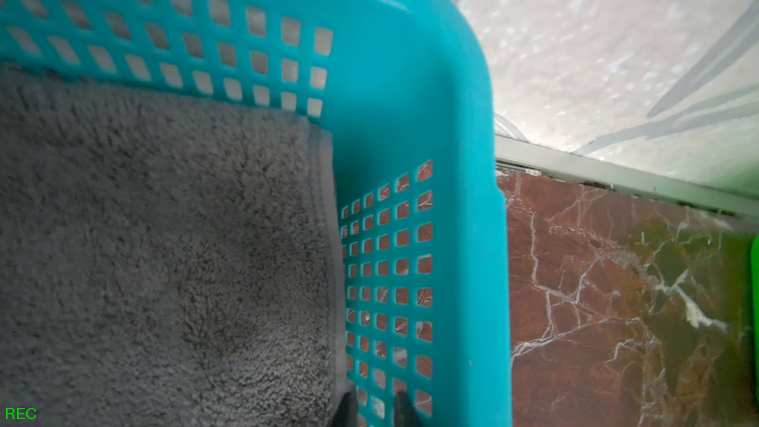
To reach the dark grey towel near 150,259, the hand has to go left.
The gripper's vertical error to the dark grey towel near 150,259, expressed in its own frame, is 32 millimetres up.
